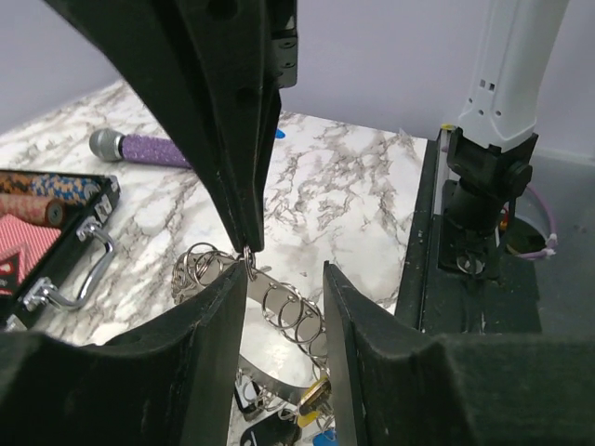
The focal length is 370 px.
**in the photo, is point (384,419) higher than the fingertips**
No.

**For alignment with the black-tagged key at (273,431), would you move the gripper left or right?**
Left.

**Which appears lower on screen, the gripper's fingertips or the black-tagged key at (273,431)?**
The black-tagged key at (273,431).

